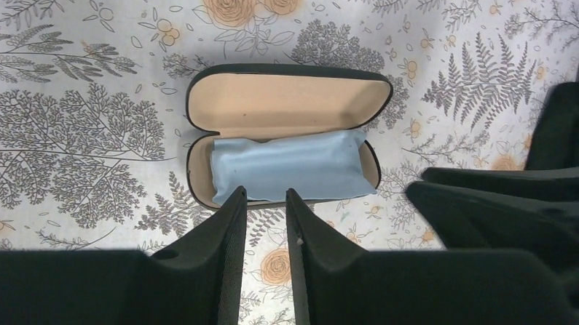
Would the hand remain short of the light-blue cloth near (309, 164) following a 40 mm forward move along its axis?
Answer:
yes
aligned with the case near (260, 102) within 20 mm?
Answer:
no
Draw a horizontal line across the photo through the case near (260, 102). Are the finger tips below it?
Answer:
yes
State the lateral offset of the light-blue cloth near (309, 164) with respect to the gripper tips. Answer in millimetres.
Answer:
34 mm right
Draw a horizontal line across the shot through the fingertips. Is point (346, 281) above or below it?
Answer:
below
